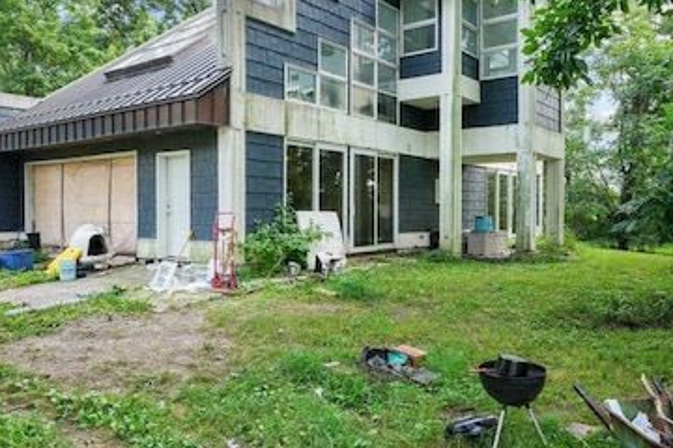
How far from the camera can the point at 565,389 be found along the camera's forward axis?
3.82 m

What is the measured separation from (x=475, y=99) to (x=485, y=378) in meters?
10.6

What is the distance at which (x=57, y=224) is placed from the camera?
38.9ft

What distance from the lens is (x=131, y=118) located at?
8888mm

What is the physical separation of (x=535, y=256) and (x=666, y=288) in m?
4.40

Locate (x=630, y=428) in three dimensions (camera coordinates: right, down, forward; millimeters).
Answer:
(1247, 867, 2209)

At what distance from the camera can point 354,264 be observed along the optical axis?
34.0ft

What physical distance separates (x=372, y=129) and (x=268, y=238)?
160 inches

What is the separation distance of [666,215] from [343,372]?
8.98 ft

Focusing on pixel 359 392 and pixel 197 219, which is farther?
pixel 197 219

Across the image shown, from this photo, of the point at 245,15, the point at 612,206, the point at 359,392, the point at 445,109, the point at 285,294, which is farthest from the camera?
the point at 612,206

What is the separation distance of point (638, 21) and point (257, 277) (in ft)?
49.2

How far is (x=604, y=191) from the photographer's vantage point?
64.6 ft

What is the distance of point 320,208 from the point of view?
409 inches

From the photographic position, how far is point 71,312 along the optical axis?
6.22 metres

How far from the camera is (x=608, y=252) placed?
14576 mm

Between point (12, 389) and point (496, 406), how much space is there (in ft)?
11.5

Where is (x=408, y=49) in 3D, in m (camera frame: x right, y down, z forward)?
(1.72, -4.20, 12.29)

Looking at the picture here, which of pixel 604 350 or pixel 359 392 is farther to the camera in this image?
pixel 604 350

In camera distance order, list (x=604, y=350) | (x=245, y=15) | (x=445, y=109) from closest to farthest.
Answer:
(x=604, y=350), (x=245, y=15), (x=445, y=109)

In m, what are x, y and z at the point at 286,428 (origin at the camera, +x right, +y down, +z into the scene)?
(-0.30, 1.22, 3.06)

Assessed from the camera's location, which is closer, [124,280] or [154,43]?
[124,280]

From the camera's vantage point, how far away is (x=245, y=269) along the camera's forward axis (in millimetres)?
8678
